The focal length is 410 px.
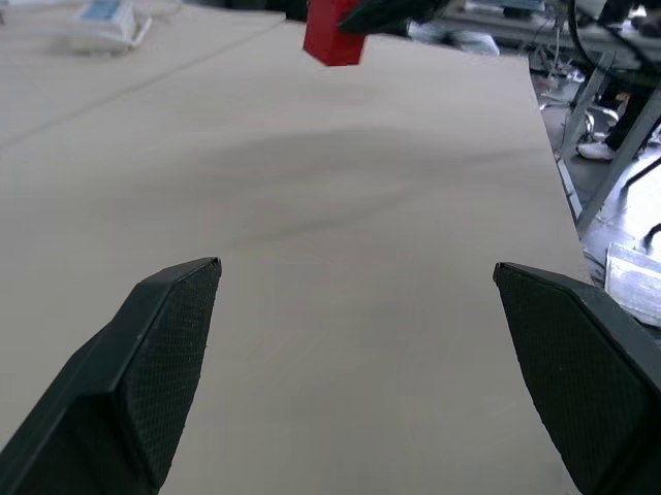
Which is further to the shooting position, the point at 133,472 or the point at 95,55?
the point at 95,55

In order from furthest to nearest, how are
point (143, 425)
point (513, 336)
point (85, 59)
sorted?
point (85, 59) → point (513, 336) → point (143, 425)

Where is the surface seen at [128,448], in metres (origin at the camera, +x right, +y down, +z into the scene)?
(-0.030, 0.030, 0.061)

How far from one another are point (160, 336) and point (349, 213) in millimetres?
199

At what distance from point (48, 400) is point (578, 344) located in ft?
0.274

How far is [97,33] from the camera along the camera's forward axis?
49.2cm

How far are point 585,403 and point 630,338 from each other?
0.044ft

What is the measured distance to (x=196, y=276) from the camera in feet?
0.282

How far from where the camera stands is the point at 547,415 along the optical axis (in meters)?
0.077

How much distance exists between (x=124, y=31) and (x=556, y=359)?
611 mm

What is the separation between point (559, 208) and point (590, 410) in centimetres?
25.4

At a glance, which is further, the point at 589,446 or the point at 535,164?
the point at 535,164

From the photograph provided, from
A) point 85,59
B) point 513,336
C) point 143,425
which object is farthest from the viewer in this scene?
point 85,59

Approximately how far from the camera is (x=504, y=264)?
0.331ft

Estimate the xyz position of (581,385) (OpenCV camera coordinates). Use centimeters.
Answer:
(4.3, 2.3, 6.9)

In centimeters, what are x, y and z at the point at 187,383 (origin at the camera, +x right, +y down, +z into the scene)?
(-2.7, 2.6, 7.7)

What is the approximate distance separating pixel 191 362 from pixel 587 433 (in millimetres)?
72

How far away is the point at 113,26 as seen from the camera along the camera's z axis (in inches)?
19.47

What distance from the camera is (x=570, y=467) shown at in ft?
0.230

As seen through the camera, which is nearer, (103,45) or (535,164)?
(535,164)

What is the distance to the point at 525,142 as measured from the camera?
373mm

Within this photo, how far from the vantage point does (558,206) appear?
286 mm

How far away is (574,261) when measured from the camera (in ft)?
0.778
